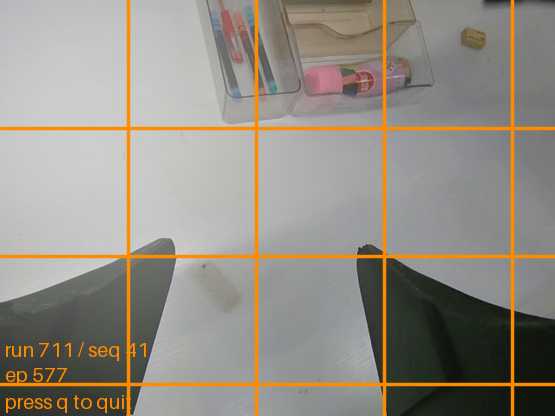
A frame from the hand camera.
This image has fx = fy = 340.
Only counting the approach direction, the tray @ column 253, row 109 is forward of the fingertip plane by 232 mm.
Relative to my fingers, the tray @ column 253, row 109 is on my left.
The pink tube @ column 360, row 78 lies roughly 305 mm from the fingertips.
